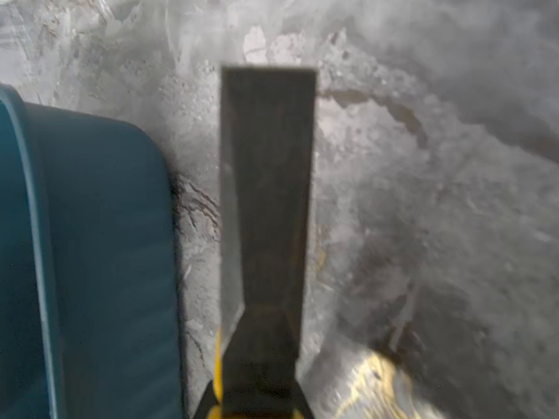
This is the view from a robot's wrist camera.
Input: What's the as-the-crow-flies distance from the point @ column 510, row 157 to the point at column 553, row 27 (inches)?
Output: Looks like 1.0 inches.
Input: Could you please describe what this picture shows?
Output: A blurry close-up shows a long dark piece with some yellow at its base over a worn grey surface, with a blue-green plastic tub on the left and something shiny with yellow markings at the lower right.
Input: How far would I have to move to get from the point at column 162, row 45 to the point at column 444, row 327 in a straight line (inches)?
Output: Somewhere around 6.5 inches.
Input: How far off is the point @ column 510, row 157 from whoever took this picture (inches)?
Output: Its depth is about 3.1 inches.
Input: Quick sanity check: the point at column 553, row 27 more than 4.8 inches out from the camera?
Output: No.
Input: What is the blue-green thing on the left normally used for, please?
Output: Holding or storing things.
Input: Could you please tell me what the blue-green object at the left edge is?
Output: It is a plastic tub.
